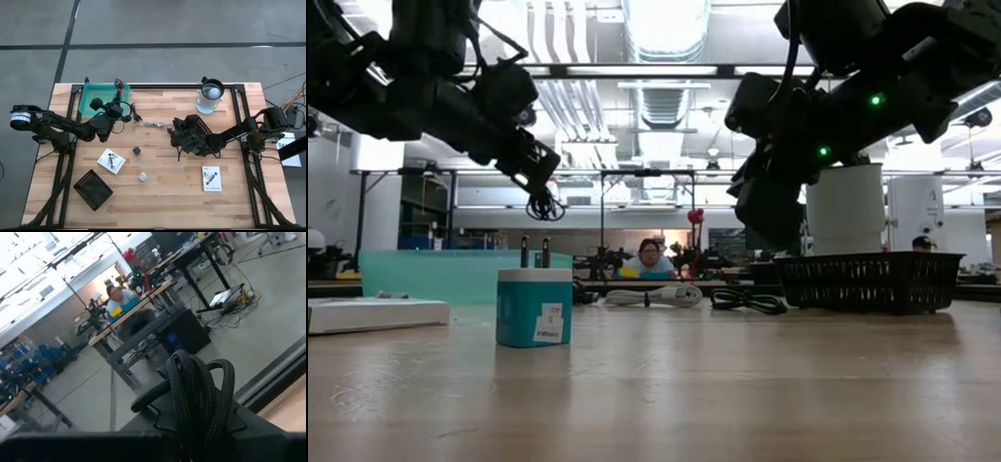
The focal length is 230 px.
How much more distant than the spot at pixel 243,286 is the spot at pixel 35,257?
0.92 m.
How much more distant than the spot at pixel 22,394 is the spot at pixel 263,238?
1.21 m.
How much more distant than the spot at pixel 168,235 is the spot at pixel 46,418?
0.43 m.
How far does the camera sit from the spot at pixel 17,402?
Its depth is about 2.61 m.
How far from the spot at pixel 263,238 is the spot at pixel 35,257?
Best guess: 3.99 m.
